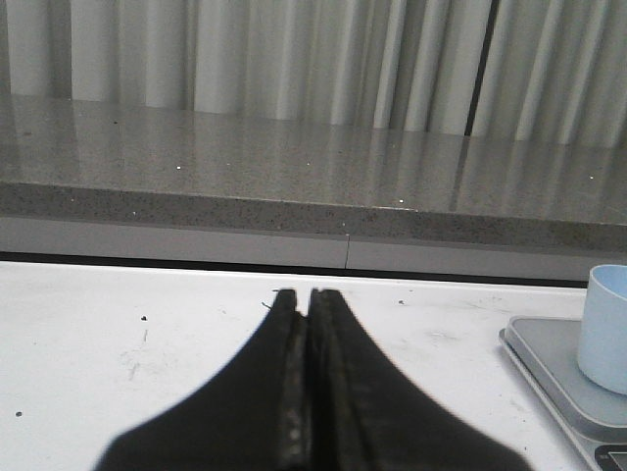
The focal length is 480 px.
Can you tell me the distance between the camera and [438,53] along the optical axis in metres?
1.033

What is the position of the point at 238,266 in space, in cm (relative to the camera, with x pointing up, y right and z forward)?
(-6.6, -9.5, 60.3)

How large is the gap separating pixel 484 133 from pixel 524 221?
0.595 meters

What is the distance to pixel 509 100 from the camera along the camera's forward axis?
3.710 feet

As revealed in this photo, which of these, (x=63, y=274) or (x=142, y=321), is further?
(x=63, y=274)

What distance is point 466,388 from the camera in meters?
0.425

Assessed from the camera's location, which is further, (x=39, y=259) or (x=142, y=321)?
(x=39, y=259)

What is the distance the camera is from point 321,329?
10.2 centimetres

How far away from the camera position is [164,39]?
1.019 meters

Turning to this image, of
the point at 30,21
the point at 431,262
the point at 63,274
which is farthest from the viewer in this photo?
the point at 30,21

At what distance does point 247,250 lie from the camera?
1.951ft

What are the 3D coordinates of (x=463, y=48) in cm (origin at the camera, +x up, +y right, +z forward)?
(34.9, 31.7, 102.4)

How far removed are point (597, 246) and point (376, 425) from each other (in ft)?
2.166

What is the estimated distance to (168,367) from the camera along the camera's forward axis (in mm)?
411

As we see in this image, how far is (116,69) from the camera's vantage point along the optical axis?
1059 mm

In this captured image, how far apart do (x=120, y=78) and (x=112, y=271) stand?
2.142 ft

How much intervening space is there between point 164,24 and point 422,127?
1.991 feet

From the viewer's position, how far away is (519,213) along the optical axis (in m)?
0.615

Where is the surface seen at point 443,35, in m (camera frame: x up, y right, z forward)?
(0.378, 0.274, 1.028)

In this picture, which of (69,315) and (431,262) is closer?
(69,315)

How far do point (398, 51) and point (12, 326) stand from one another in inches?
33.47

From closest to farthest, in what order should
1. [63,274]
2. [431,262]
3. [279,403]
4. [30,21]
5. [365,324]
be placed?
1. [279,403]
2. [365,324]
3. [63,274]
4. [431,262]
5. [30,21]

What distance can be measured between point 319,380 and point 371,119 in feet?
3.451
